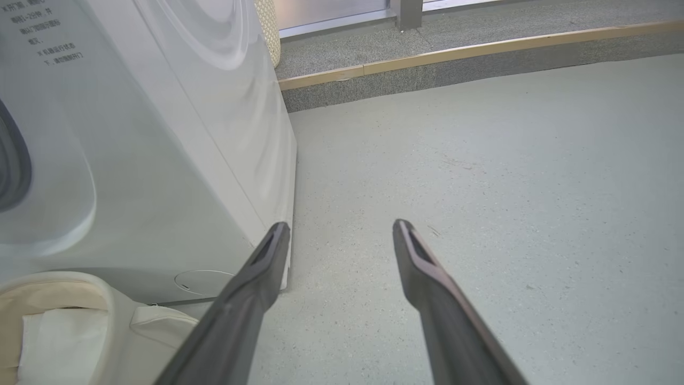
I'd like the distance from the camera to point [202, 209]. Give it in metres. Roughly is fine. 0.29 metres, roughly.
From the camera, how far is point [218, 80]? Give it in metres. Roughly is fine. Around 0.31 metres.
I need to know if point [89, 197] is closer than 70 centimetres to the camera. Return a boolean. True
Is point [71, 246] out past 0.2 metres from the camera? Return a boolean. True
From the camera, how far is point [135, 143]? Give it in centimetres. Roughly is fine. Depth: 22 centimetres.
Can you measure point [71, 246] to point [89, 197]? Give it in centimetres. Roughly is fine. Approximately 10 centimetres.
